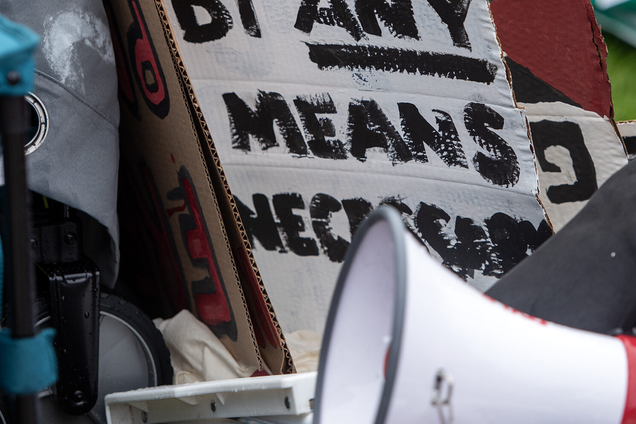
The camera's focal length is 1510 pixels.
As the crow flies, the white cloth @ (197, 351) to the gray fabric cover @ (57, 14) is 0.3 metres.
